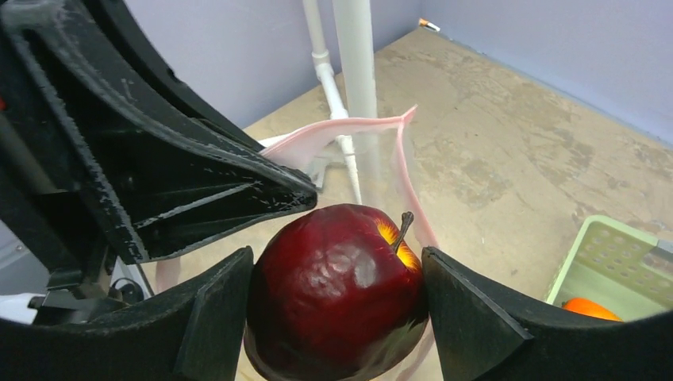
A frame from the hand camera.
Query: Hit the pale green basket @ [615, 270] sideways toward the farthest side edge of the frame. Which way is that, right or left?
Options: left | right
Result: left
Query: Hit the pale green basket @ [615, 270] from its right side, as seen in the image: would it move toward the picture's middle?
Options: no | yes
Result: yes
